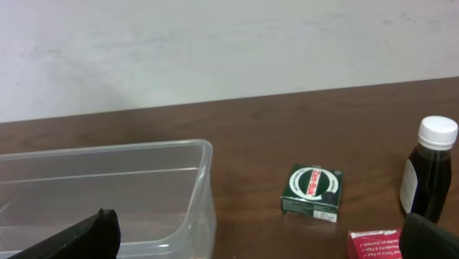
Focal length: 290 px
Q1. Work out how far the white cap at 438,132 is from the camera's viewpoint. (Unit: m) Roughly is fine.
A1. 0.25 m

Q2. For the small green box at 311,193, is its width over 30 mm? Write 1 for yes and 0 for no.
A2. 1

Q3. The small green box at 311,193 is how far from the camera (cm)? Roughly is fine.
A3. 32 cm

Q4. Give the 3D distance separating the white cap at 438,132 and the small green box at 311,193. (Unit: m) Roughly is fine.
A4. 0.14 m

